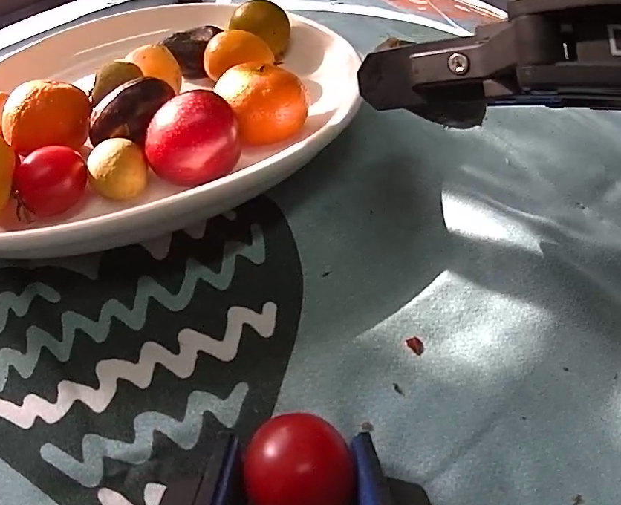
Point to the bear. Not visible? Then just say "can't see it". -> can't see it
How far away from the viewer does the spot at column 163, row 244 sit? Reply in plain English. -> Around 171 millimetres.
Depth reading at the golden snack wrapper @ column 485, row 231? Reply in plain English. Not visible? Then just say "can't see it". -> can't see it
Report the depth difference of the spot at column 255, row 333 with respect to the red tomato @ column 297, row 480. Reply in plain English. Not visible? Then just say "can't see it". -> The spot at column 255, row 333 is 54 millimetres farther back.
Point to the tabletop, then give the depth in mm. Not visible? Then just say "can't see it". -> column 515, row 317, 158 millimetres
